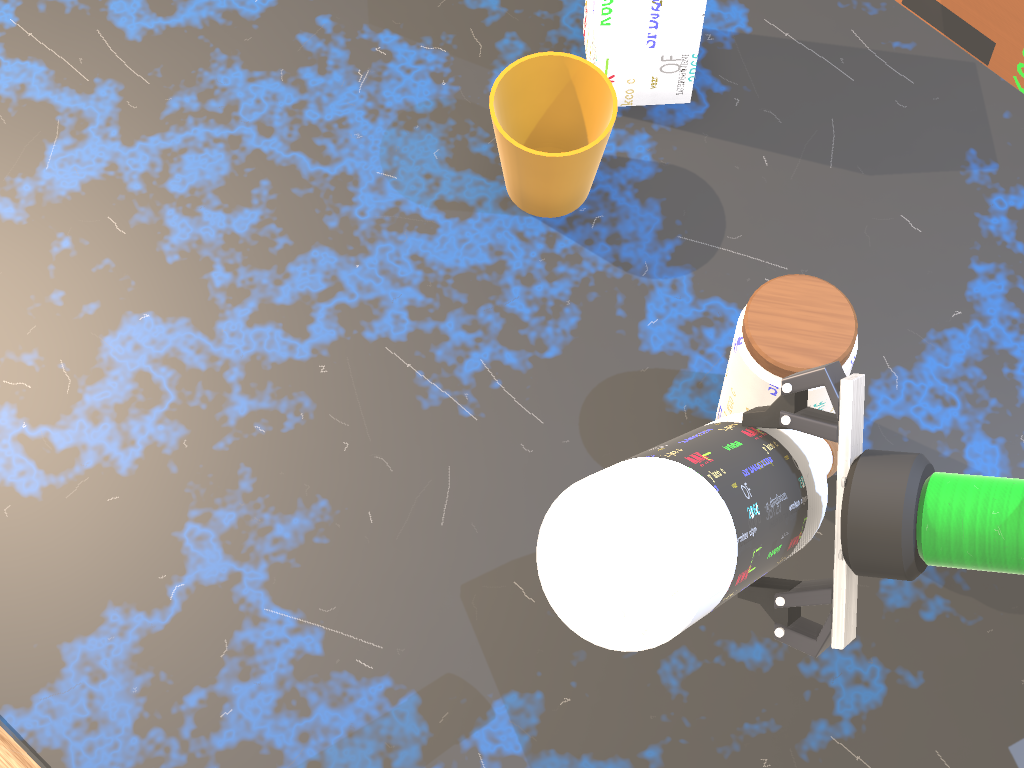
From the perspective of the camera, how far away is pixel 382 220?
5.010 feet

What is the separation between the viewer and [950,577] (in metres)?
1.406

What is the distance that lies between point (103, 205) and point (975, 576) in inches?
25.78

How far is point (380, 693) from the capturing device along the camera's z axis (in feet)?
4.458

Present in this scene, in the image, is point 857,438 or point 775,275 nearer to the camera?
point 857,438

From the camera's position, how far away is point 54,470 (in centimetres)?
142.7

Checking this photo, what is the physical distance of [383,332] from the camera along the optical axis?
1484mm

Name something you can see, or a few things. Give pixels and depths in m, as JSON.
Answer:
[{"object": "cup", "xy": [551, 121], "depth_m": 1.534}]

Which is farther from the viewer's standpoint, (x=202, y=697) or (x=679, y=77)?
(x=679, y=77)

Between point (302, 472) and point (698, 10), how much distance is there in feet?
1.371

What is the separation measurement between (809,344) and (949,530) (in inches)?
14.32

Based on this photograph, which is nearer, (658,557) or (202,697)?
(658,557)

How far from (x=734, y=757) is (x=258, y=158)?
21.62 inches

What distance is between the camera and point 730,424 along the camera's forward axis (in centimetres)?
101.7

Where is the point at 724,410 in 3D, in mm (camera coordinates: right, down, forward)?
(139, 17, 1411)

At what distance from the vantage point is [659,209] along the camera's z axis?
60.52 inches

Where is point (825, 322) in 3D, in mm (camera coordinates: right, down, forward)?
(193, -38, 1328)

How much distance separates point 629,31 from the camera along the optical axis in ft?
4.922
